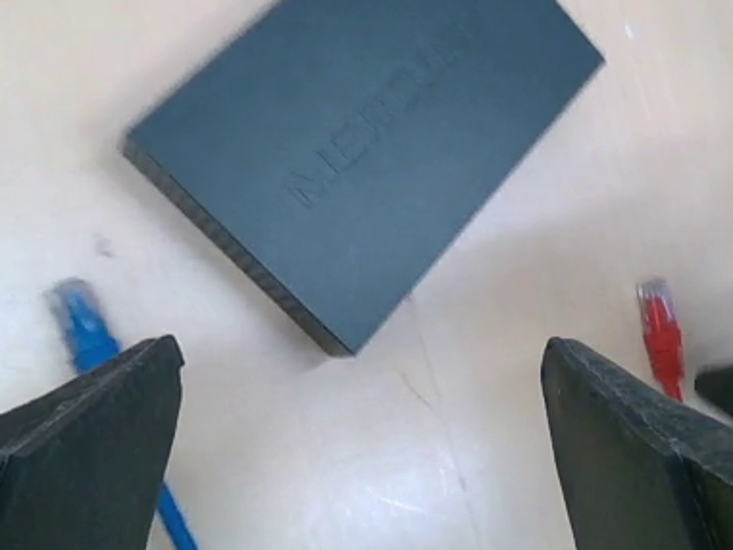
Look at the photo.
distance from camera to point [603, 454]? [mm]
109 mm

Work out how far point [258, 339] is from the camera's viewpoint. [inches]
10.3 in

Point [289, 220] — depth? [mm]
246 mm

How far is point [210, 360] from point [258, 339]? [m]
0.018 m

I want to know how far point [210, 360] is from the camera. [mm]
254 mm

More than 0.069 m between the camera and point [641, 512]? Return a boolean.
true

